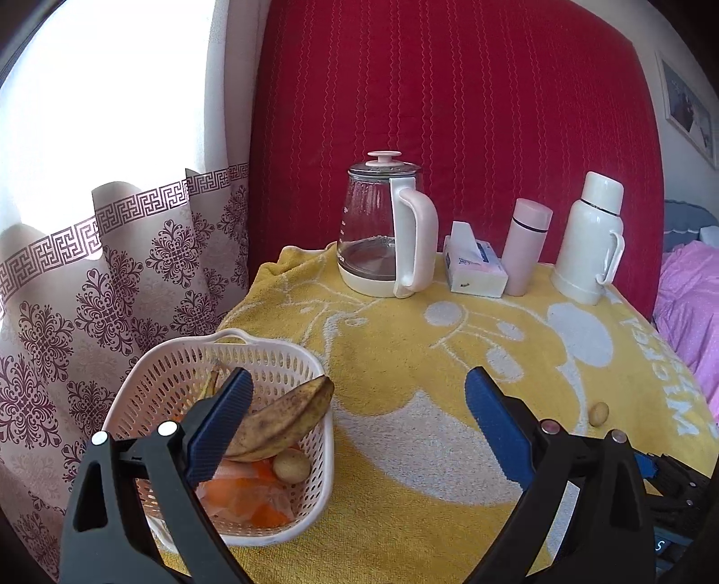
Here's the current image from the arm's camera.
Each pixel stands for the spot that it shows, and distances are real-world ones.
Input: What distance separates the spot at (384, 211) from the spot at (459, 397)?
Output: around 0.250 metres
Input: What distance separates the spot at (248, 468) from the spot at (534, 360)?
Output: around 0.325 metres
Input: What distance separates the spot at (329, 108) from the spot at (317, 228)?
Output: around 0.395 metres
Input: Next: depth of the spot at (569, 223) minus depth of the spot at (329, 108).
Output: around -0.315 metres
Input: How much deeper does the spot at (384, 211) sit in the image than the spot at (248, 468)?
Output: around 0.218 metres
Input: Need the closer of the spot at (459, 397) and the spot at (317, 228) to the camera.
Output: the spot at (459, 397)
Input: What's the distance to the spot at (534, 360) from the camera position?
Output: around 0.285 metres
